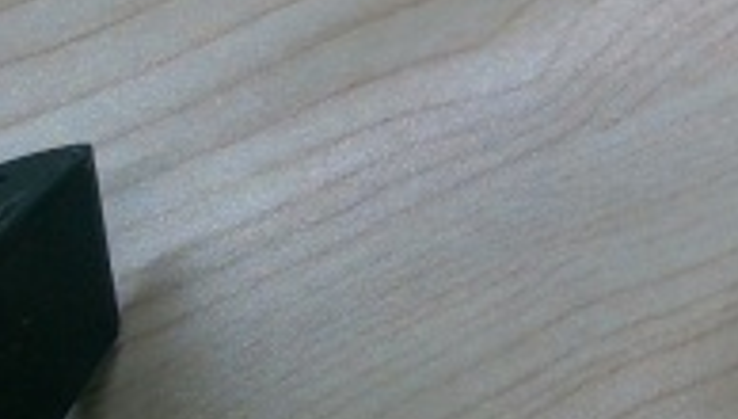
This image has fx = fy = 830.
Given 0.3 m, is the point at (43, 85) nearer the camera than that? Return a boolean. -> true
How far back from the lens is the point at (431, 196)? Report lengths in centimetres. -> 13.6 cm
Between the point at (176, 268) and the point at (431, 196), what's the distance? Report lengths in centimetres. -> 4.2 cm
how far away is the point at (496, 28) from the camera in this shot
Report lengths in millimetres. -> 148 mm
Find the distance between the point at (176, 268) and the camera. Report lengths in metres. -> 0.133 m
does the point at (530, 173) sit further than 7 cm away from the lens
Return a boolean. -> true
